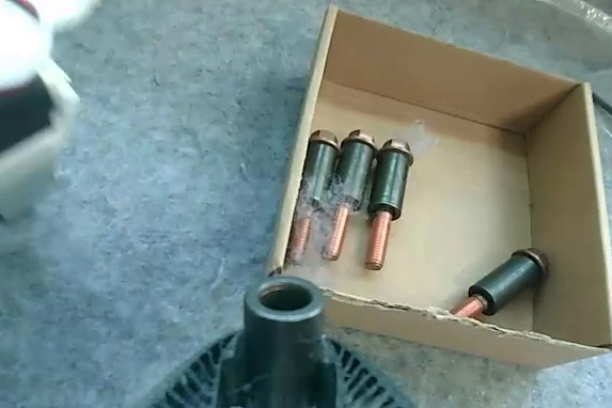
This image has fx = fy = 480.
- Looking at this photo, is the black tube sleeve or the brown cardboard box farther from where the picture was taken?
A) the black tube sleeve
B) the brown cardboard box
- B
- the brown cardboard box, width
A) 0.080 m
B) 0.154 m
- B
